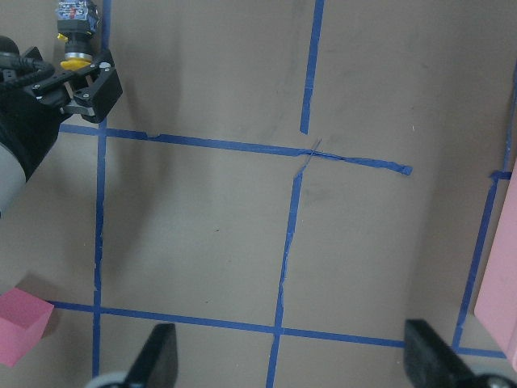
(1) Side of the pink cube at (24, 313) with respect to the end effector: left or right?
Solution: Left
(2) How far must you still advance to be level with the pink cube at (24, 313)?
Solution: 291 millimeters
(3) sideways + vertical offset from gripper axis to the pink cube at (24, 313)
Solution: 309 millimeters to the left, then 121 millimeters down
